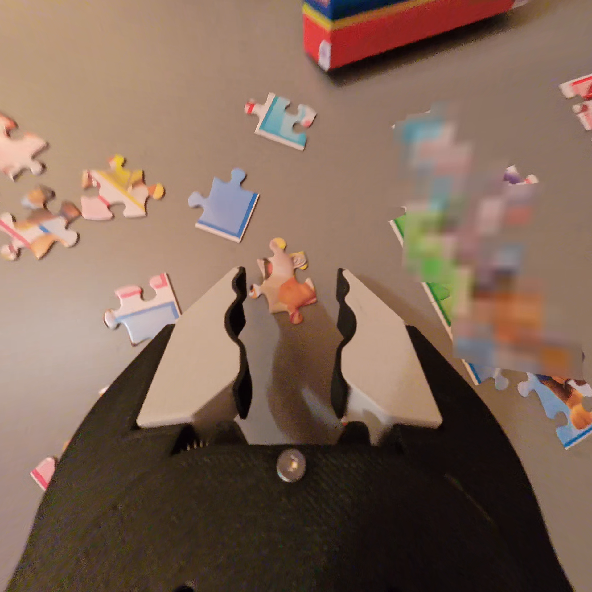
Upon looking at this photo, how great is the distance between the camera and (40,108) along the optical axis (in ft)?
0.549

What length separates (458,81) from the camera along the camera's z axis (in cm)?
20.3

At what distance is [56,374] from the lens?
14.9 cm

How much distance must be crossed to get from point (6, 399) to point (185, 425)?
167mm

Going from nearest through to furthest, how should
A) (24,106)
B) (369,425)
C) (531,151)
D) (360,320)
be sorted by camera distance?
(369,425)
(360,320)
(24,106)
(531,151)

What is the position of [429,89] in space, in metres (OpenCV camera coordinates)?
(0.107, -0.166, 0.199)

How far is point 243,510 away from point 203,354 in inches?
1.81

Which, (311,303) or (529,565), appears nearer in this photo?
(529,565)

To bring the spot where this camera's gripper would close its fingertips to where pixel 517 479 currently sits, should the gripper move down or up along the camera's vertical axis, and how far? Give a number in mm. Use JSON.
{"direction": "down", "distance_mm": 53}

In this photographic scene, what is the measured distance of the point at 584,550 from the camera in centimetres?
16.7

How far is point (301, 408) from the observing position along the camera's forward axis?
6.35 inches

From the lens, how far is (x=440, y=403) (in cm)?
6.6

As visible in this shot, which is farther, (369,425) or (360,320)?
(360,320)

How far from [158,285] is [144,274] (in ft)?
0.038

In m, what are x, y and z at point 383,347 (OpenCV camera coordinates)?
(0.029, 0.017, 0.083)

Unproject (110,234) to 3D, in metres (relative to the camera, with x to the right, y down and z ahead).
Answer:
(-0.122, -0.040, 0.163)

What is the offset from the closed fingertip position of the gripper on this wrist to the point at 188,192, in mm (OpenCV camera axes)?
(-74, -57, 19)

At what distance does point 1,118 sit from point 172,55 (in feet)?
0.395

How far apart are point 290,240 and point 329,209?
37mm

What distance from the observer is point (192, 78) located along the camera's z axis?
0.594 feet

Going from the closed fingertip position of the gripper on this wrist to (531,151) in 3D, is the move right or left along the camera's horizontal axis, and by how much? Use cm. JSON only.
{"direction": "right", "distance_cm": 19.1}

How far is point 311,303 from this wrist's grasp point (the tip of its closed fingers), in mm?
29

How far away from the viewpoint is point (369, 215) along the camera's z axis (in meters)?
0.182

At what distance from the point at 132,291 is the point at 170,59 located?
171 mm

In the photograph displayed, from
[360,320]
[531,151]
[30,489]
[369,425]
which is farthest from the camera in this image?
[531,151]

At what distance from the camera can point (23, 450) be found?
14.3 centimetres
